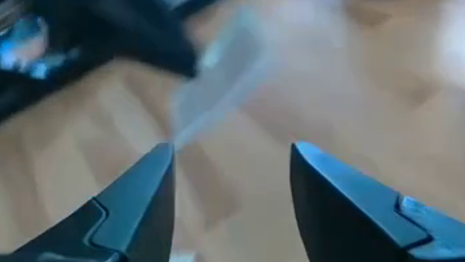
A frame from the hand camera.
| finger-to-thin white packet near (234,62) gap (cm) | 9 |
